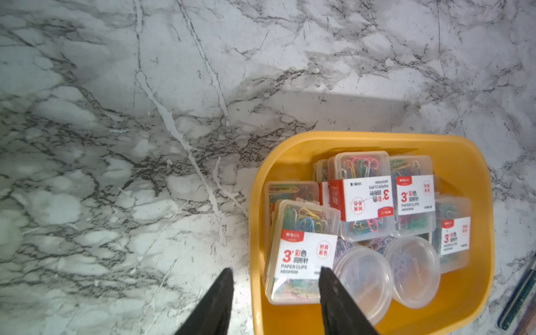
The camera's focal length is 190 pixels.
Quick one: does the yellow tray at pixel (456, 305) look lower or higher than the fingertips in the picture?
lower

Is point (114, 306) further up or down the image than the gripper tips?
down

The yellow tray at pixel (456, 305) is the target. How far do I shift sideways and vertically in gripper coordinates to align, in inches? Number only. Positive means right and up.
[+7.0, -4.1]

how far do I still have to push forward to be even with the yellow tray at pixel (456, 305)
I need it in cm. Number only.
4.4

